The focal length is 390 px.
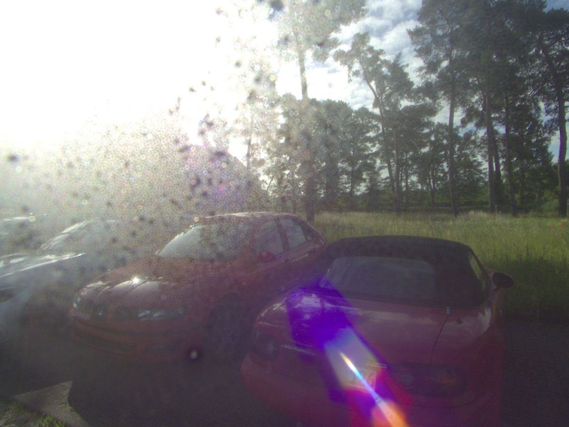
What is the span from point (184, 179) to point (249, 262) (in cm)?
1050

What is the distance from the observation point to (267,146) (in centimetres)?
5785

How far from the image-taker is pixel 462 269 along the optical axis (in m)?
2.91

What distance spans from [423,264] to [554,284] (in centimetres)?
476

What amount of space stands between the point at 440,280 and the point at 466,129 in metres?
50.5

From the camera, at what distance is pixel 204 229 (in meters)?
5.70

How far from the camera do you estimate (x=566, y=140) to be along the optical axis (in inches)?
1512

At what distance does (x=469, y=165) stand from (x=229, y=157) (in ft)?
135

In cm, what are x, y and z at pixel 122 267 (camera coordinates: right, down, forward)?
(-189, 61, 434)

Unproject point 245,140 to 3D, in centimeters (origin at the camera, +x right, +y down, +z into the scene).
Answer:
(-610, -1085, 5934)

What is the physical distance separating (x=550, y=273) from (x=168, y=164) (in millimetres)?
10416

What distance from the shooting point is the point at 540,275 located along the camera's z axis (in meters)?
7.09

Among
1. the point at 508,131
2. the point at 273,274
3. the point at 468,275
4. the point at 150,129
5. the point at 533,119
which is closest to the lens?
the point at 468,275

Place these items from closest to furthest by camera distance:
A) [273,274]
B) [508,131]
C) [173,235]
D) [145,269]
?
[145,269] → [273,274] → [173,235] → [508,131]

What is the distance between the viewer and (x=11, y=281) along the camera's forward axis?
4114 mm

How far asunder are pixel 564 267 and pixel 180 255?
6517 millimetres

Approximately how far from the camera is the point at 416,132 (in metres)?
52.1

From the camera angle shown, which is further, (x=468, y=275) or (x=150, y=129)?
(x=150, y=129)

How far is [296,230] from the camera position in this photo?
6.03 m

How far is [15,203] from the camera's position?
5225 cm

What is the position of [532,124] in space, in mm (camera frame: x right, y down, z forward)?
(25223, -8731, 41993)

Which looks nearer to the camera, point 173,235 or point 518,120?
point 173,235
